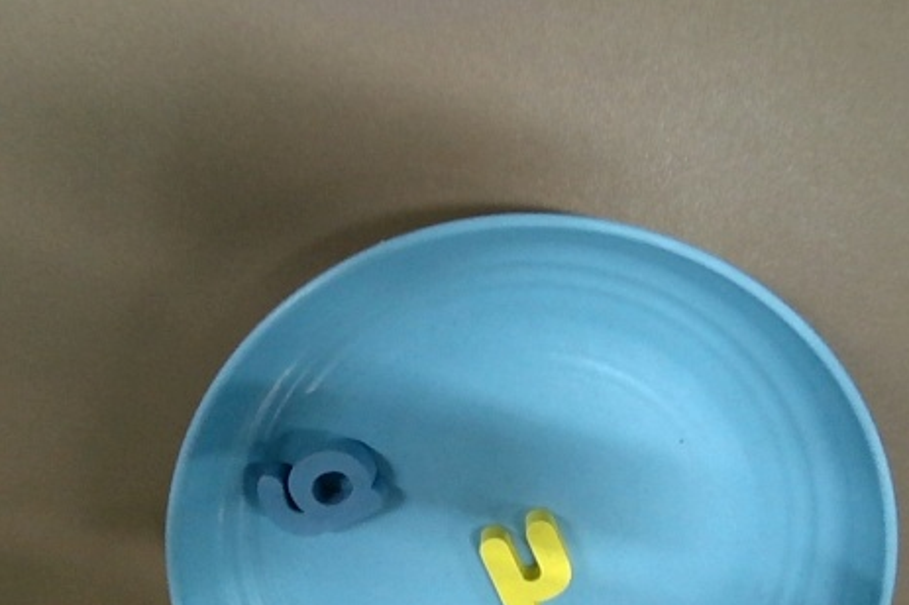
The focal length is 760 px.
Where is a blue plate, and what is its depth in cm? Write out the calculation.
Pixel: (695, 401)
Endpoints: (167, 522), (896, 522)
Apparent size = 896 − 167 = 729 px
Actual size ≈ 19.2 cm
Depth = focal length × actual size / apparent size = 760 × 19.2 / 729 = 20.0 cm
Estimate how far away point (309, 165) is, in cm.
20.1
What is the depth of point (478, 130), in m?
0.199
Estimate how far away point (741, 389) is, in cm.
21.1
